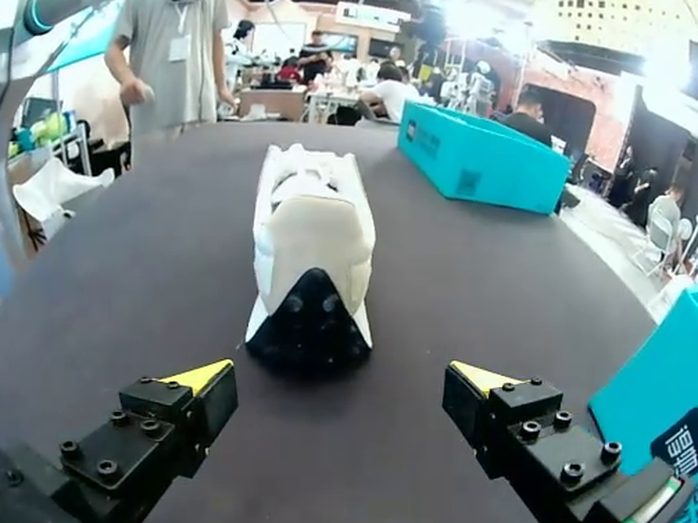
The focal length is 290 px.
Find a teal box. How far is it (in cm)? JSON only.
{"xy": [475, 158], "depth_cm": 45.4}
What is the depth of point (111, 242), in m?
0.284
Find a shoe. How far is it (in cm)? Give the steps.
Location: (314, 225)
Edges: (254, 255), (371, 260)
Size in pixels = √((371 - 254)² + (260 - 255)²) = 117 px
Real size ≈ 7.0 cm
Depth = focal length × real size / size in pixels = 290 × 7.0 / 117 = 17.4 cm
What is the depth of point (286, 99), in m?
2.453
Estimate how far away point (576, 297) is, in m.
0.303
